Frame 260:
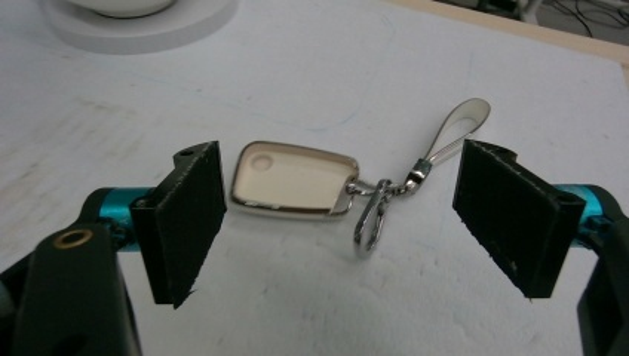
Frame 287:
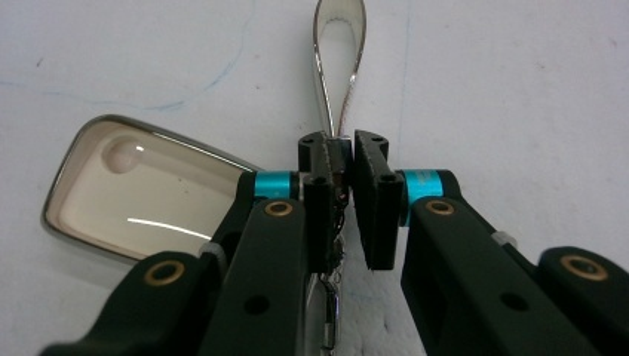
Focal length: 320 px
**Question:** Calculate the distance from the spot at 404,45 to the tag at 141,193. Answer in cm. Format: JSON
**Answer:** {"result_cm": 12.2}

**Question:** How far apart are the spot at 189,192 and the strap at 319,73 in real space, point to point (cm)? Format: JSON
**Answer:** {"result_cm": 6.6}

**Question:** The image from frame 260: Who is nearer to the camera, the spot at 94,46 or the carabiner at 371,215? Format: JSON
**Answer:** {"result": "carabiner at 371,215"}

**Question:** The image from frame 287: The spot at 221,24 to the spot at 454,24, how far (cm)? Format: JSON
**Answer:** {"result_cm": 10.7}

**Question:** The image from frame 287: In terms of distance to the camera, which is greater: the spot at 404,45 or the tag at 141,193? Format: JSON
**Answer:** {"result": "spot at 404,45"}

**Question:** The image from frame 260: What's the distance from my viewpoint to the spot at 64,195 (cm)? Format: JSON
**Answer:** {"result_cm": 17.9}

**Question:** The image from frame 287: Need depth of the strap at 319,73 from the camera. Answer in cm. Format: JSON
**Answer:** {"result_cm": 12.7}

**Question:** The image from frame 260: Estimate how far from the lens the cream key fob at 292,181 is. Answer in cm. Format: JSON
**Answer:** {"result_cm": 17.5}

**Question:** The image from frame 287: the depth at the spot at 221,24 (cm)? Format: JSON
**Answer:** {"result_cm": 14.1}

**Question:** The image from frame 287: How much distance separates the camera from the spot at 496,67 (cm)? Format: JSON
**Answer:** {"result_cm": 14.1}

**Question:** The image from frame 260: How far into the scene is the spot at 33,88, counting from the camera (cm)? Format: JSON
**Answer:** {"result_cm": 23.0}

